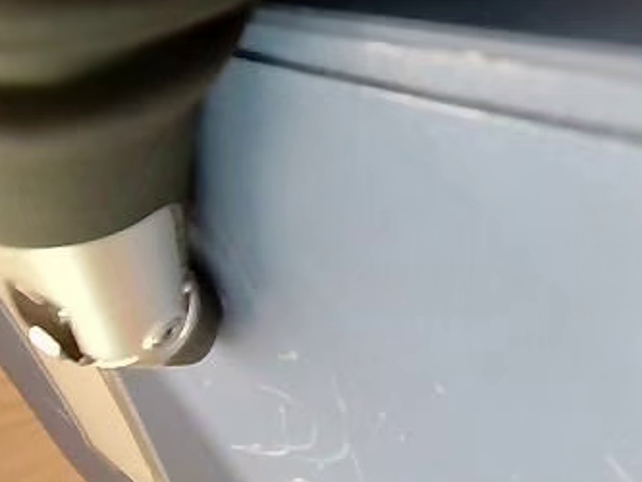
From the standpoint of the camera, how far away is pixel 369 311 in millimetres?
74

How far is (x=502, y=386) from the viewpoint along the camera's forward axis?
0.065m

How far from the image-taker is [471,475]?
0.075 meters

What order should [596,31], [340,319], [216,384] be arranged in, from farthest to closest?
1. [216,384]
2. [340,319]
3. [596,31]

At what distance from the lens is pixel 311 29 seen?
0.199ft

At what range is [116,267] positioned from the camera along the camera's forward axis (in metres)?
0.081

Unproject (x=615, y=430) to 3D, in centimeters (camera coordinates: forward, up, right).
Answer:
(5.7, -1.8, 2.8)

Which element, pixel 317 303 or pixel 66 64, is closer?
pixel 66 64

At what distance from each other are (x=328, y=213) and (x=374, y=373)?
0.023 m

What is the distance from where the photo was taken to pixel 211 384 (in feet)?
0.381

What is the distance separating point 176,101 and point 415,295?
3.3 centimetres

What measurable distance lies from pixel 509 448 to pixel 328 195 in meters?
0.035

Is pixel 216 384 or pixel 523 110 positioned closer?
pixel 523 110

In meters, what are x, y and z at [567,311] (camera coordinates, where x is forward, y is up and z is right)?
(0.055, -0.006, 0.023)

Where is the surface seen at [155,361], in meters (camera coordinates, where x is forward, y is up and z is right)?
(0.096, -0.018, -0.025)

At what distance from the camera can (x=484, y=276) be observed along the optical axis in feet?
0.195

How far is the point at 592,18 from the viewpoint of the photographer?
4.8 centimetres

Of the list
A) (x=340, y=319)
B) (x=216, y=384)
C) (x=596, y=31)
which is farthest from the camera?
(x=216, y=384)

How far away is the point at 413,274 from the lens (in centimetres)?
6.6

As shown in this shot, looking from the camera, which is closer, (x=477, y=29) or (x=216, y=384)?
(x=477, y=29)

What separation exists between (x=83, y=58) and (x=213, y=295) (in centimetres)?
4.6

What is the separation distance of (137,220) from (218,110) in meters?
0.018
